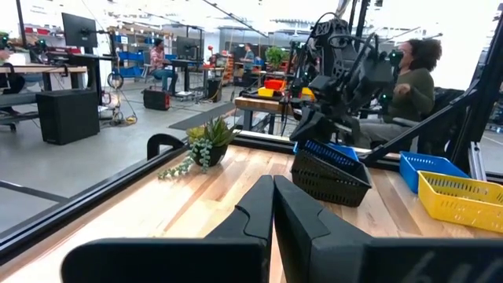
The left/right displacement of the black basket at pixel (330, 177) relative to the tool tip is 13.6 centimeters to the right.
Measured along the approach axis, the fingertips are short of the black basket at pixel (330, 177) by 33.8 centimeters.
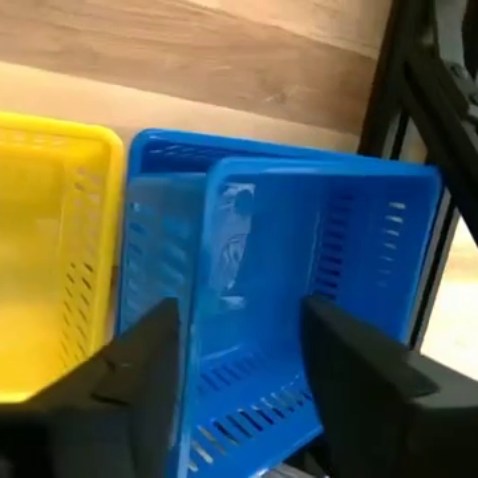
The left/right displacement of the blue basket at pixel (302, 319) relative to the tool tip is 1.3 centimeters to the right.
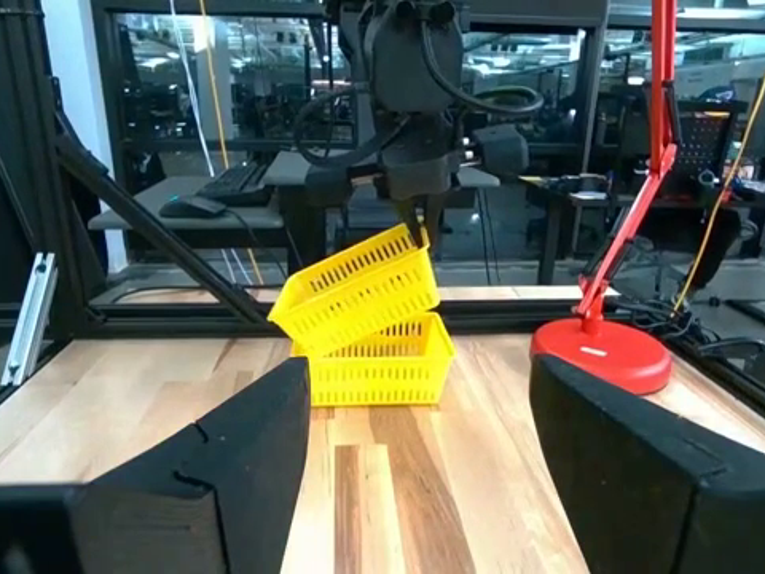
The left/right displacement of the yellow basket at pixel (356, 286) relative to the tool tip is 3.1 centimeters to the left.
